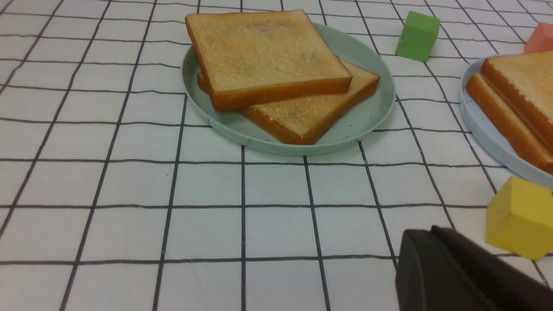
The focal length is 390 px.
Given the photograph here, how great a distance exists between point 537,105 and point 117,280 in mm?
323

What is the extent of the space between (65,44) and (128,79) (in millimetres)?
82

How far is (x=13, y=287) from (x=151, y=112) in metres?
0.153

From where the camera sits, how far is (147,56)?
14.27 inches

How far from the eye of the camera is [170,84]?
0.338 m

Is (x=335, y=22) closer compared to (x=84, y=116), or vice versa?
(x=84, y=116)

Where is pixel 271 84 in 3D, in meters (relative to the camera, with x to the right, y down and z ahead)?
(-0.006, -0.057, 0.292)

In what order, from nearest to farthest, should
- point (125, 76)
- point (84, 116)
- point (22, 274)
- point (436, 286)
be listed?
point (436, 286)
point (22, 274)
point (84, 116)
point (125, 76)

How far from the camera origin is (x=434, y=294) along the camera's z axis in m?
0.087

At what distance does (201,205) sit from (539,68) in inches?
12.02

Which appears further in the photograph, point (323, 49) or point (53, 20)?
point (53, 20)

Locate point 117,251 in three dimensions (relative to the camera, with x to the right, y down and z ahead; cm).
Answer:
(-9.4, 5.3, 22.8)

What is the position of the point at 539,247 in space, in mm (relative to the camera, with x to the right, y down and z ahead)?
(163, 55, 245)

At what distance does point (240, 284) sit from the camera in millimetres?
222

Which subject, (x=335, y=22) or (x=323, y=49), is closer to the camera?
(x=323, y=49)

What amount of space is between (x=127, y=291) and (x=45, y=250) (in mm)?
56

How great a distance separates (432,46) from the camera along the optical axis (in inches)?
15.29

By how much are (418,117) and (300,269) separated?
185 mm

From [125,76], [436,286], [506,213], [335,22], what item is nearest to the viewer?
[436,286]

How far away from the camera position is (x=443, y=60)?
0.409 meters

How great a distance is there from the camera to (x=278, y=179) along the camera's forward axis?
10.92 inches

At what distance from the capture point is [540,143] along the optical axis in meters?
0.303

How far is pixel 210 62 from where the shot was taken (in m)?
0.301
